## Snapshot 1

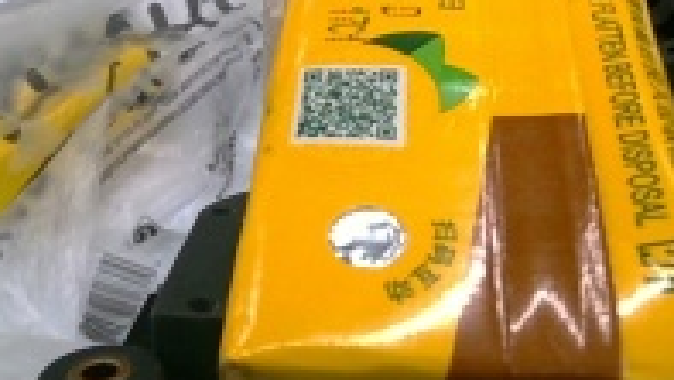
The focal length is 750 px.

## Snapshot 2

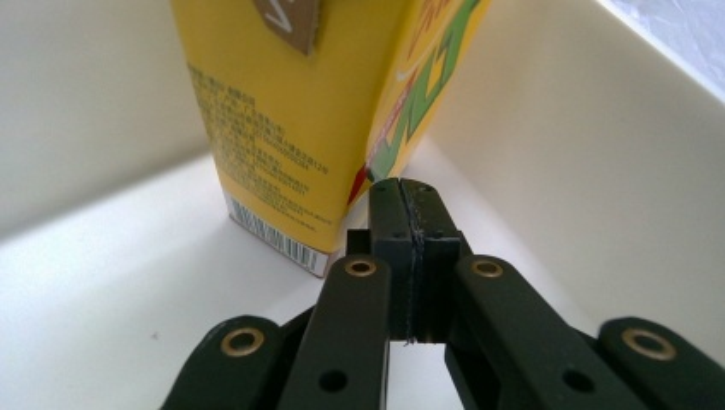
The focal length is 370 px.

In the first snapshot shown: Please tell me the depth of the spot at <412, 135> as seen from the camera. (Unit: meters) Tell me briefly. Roughly 0.075 m.
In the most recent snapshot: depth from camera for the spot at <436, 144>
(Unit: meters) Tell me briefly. Around 0.161 m.
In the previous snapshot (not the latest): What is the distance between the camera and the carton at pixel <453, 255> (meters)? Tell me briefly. The carton at pixel <453, 255> sits about 0.067 m away.
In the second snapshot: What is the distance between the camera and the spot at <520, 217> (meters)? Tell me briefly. Estimated at 0.143 m.
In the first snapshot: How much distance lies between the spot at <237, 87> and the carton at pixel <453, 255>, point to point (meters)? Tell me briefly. Around 0.280 m, point to point.
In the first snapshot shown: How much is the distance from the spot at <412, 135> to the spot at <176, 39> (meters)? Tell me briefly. I get 0.260 m.
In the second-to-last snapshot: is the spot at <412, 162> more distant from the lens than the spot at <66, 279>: no
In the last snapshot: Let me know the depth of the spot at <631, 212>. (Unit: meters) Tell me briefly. Roughly 0.109 m.
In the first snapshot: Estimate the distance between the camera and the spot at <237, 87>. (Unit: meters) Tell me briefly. Maybe 0.336 m.
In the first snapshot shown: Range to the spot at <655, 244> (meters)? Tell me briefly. Looks like 0.068 m.
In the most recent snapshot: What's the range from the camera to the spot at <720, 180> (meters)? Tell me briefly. Maybe 0.088 m.
